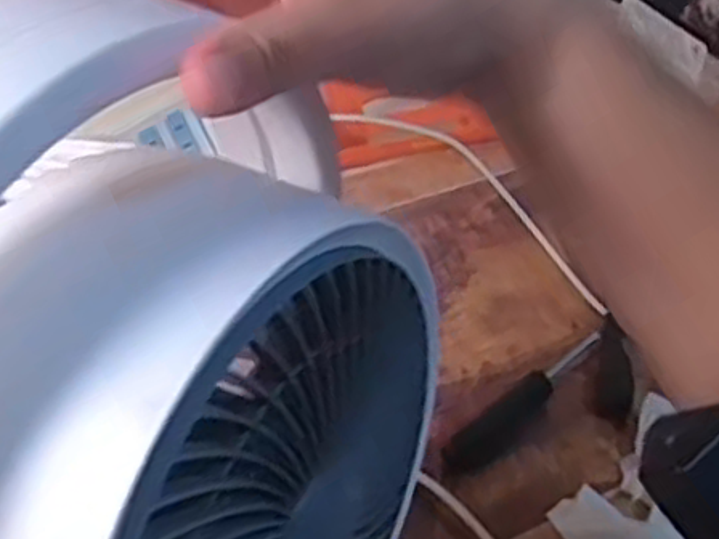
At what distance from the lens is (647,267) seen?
29.0 centimetres

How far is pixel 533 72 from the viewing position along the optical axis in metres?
0.278

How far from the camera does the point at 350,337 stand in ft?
0.894

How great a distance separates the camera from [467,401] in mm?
553

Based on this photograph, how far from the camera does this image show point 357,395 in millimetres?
284

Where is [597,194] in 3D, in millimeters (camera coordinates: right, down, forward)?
(69, -22, 289)

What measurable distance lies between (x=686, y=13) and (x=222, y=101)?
67.5 centimetres

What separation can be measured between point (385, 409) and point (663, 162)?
0.363 ft

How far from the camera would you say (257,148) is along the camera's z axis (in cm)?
33.8

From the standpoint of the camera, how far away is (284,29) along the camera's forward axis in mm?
231

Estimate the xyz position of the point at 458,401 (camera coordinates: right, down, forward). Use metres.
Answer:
(0.055, 0.073, 0.555)

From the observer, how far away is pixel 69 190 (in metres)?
0.255

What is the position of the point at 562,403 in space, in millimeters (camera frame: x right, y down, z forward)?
(114, 75, 560)

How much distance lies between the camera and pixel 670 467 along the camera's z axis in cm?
27.9
